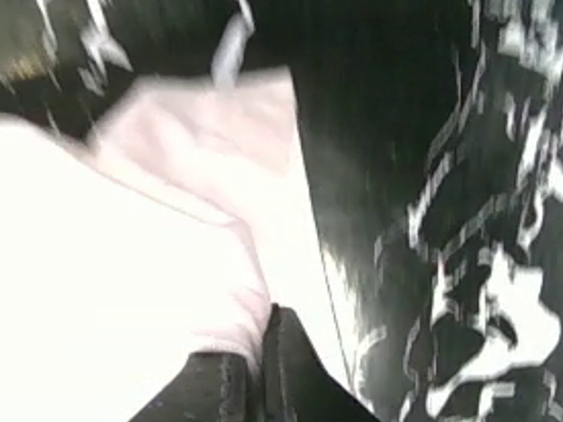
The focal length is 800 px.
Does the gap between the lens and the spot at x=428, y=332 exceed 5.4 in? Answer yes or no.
Yes.

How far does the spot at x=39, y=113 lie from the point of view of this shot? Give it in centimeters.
The depth is 24.0 cm.

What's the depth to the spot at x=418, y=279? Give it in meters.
That's 0.247 m.

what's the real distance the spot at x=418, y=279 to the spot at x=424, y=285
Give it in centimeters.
Close to 0.3 cm.

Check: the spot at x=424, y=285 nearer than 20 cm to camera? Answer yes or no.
No.

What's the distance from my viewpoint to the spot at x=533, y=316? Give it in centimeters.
Roughly 24.8 cm from the viewpoint.

